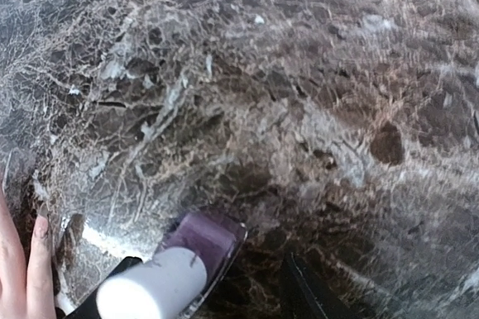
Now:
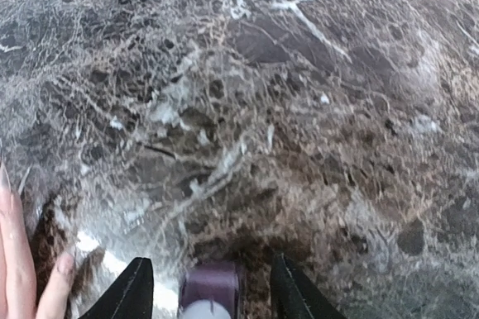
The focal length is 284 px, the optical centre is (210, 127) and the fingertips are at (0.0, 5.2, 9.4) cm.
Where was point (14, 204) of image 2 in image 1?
out of view
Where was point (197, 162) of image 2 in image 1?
[144, 105]
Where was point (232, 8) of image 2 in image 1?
out of view
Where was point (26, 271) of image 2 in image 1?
[10, 243]
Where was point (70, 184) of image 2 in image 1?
[43, 156]
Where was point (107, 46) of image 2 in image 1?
[62, 28]
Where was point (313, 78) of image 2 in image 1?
[245, 4]
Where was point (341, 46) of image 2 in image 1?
out of view
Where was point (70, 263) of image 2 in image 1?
[45, 225]
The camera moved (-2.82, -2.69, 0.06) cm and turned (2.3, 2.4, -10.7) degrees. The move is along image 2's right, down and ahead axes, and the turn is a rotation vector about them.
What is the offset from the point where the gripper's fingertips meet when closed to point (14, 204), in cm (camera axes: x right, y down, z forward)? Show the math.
In image 1: out of view, so can't triangulate
Estimated depth: about 10.7 cm
Right of the camera: about -9.1 cm
Down from the camera: about 3.6 cm
From the fingertips = (right, down, depth) - fingertips = (-9.1, 3.6, 10.7) - (0.0, 5.2, 9.4) = (-9.1, -1.6, 1.3) cm
If I closed now, would that point be between the fingertips? no
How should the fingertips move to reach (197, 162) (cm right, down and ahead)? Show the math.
In image 1: (144, 105)
Lens distortion: small
With the camera's turn undone = (144, 105) rotated by (-2.3, -2.4, 10.7) degrees = (136, 103)
Parallax in x = 136 - 197 = -61 px
Pixels from centre = 136 - 210 = -74 px
Depth = (focal length * move right - pixels from centre * move ahead) / parallax = (284 * (-2.82) - (-74) * 0.06) / (-61) = (-800.88 - (-4.44)) / (-61) = -796.44 / (-61) = 13.1 cm
Right of the camera = (x - centre x) * depth / focal length = (197 - 210) * 13.1 / 284 = -0.6 cm
Down from the camera = (y - centre y) * depth / focal length = (162 - 127) * 13.1 / 284 = 1.6 cm
From the fingertips = (right, down, depth) - fingertips = (-0.6, 1.6, 13.1) - (0.0, 5.2, 9.4) = (-0.6, -3.6, 3.7) cm
If I closed now, would that point be between the fingertips? no
